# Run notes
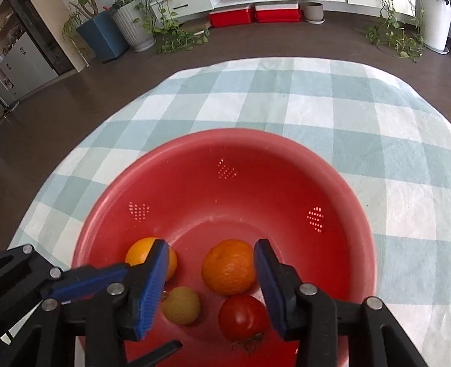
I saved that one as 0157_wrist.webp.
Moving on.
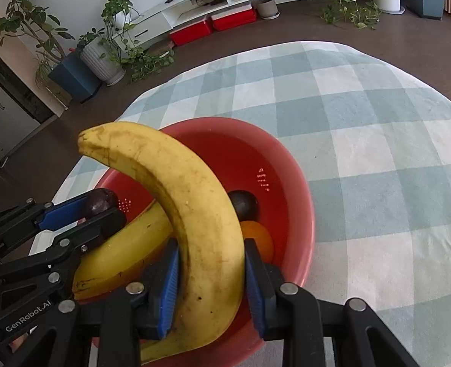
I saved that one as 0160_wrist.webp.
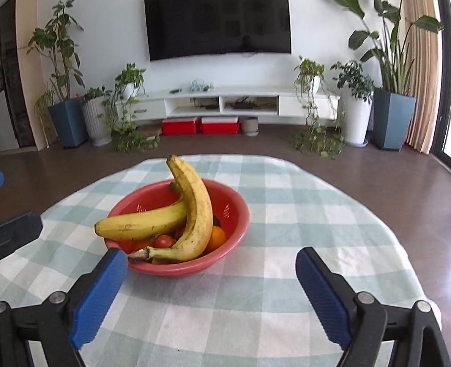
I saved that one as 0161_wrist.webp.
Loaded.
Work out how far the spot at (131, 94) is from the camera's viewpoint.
1.926 m
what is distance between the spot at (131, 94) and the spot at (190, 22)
0.869 m
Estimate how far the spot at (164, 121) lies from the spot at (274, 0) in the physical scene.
1.545 m
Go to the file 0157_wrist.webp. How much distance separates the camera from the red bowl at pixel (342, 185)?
0.119 m
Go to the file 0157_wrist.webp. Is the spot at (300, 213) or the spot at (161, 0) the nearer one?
the spot at (300, 213)
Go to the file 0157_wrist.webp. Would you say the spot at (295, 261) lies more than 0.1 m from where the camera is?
yes
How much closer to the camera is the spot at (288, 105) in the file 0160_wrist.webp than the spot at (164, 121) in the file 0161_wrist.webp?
1.866 m
